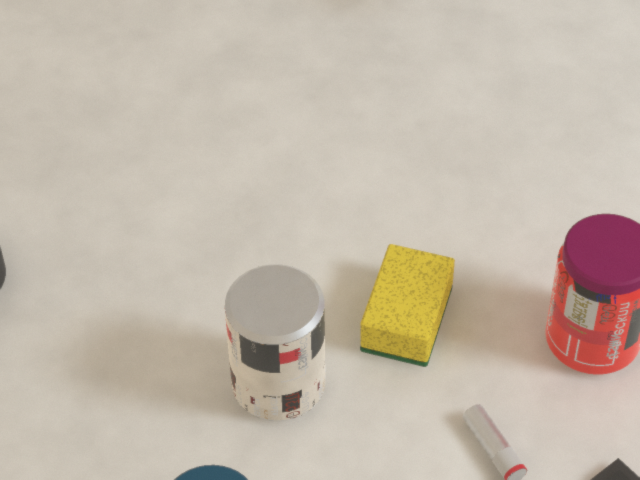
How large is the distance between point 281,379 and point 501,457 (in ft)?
0.576

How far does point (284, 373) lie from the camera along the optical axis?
1219 mm

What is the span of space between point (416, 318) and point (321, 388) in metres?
0.093

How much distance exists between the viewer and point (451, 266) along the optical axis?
1320 millimetres

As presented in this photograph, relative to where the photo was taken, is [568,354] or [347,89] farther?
[347,89]

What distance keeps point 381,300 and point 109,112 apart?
34.5 centimetres

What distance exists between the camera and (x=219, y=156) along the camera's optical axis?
4.755 feet

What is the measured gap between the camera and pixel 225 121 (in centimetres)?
147.6

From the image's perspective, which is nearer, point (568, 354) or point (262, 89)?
point (568, 354)

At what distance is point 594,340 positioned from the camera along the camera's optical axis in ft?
4.123

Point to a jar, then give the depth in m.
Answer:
(597, 295), 1.220 m

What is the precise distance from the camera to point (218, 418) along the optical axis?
1.275m

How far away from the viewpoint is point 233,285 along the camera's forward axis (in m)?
1.220

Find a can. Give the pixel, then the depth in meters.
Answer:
(276,341), 1.189 meters

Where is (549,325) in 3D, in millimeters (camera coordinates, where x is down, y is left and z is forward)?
(68, -181, 1295)

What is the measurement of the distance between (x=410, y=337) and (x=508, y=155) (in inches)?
9.69

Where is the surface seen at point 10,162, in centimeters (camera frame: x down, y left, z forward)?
(-6.8, 27.3, 144.7)

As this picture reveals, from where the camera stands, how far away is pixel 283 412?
49.58 inches
